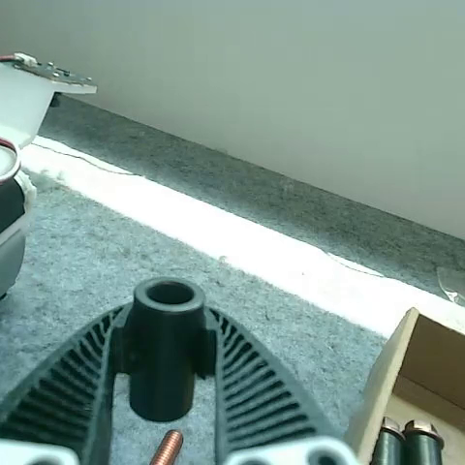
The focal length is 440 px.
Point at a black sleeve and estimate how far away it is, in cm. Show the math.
Location: (161, 359)
Endpoints: (166, 278), (166, 421)
Size in the image = 421 − 278 = 143 px
True size ≈ 4.1 cm
Distance = focal length × true size ÷ size in the image = 440 × 4.1 ÷ 143 = 12.6 cm
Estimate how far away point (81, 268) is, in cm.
31.1
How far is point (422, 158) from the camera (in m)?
0.41
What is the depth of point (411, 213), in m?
0.44
